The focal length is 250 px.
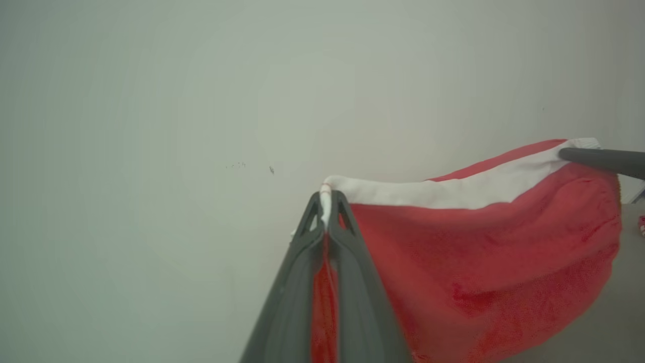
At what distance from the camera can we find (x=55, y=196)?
230 millimetres

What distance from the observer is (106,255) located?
25.6 cm

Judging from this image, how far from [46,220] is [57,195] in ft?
0.085

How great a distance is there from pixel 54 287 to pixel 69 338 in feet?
0.202

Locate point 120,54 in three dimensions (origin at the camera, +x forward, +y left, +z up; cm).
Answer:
(25.9, 22.1, 15.1)

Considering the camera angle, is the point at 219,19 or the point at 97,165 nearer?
the point at 97,165

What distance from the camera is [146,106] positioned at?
26.1 cm

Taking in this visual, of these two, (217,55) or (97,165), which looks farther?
(217,55)

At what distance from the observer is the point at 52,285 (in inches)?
9.27

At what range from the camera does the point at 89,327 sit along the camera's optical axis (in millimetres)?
256

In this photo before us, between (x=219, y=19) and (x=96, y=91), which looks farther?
(x=219, y=19)

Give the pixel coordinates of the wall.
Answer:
(150, 125)

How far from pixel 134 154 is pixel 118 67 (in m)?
0.096

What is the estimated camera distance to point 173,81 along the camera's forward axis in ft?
0.931

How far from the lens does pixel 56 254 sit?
0.769 ft

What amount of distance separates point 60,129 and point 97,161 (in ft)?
0.169

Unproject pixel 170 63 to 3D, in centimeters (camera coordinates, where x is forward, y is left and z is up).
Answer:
(28.2, 17.7, 15.2)

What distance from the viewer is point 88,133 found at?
0.784ft
